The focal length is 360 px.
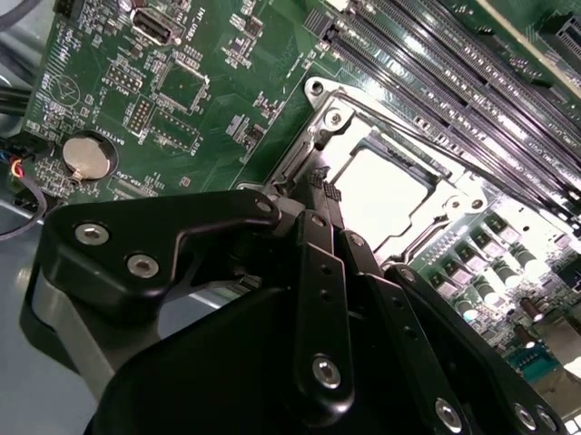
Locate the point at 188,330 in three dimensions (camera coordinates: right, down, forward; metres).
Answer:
(-0.020, 0.023, 0.071)

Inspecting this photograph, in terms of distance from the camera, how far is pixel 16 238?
0.513ft

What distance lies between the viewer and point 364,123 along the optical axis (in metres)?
0.145

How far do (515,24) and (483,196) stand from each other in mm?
71

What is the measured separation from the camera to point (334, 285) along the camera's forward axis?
90 mm

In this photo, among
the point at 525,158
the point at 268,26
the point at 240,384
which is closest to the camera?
the point at 240,384

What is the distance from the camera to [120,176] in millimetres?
164

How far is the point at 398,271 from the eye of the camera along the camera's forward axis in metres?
0.120

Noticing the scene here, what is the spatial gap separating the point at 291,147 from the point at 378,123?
37 millimetres

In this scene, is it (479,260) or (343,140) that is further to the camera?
(479,260)

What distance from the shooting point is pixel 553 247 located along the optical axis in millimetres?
183

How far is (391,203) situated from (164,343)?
0.121m

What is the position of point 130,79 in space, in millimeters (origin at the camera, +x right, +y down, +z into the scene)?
(-64, -55, 143)

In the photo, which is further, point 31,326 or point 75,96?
point 75,96

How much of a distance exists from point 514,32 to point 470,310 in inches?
5.60

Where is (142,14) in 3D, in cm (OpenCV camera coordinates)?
(-5.0, -6.8, 12.0)

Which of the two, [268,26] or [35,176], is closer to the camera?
[268,26]

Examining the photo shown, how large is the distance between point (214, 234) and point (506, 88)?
126 mm

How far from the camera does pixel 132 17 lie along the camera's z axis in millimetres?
120

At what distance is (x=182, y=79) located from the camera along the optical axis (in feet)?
0.470

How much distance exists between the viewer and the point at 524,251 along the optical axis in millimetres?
182

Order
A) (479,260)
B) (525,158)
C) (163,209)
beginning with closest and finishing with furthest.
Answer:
(163,209) → (525,158) → (479,260)
